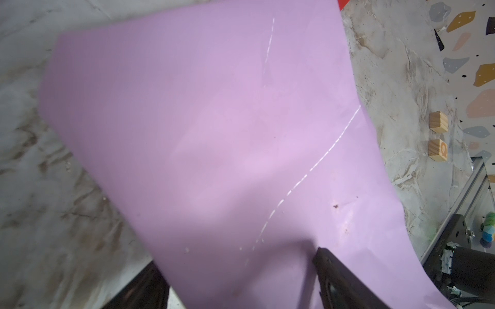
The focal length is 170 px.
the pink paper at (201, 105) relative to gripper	left: 0.02 m, then up: 0.07 m, then forward: 0.02 m
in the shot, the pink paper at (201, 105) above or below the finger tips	above
